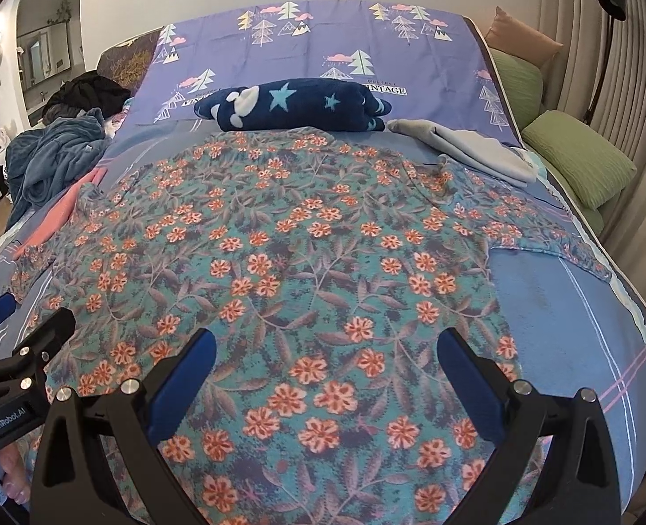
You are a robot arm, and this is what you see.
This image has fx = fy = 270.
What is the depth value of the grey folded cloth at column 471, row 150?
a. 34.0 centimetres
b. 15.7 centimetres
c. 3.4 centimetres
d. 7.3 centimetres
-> a
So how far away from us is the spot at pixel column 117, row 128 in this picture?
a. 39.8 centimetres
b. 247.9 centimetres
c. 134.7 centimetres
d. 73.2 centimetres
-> d
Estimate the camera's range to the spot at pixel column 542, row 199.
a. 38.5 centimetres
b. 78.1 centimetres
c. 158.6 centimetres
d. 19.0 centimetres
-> a
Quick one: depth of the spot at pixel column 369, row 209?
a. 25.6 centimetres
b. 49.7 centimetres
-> a
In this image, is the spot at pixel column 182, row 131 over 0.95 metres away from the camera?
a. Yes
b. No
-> b
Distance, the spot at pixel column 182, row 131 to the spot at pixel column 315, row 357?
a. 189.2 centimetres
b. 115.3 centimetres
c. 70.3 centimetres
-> c
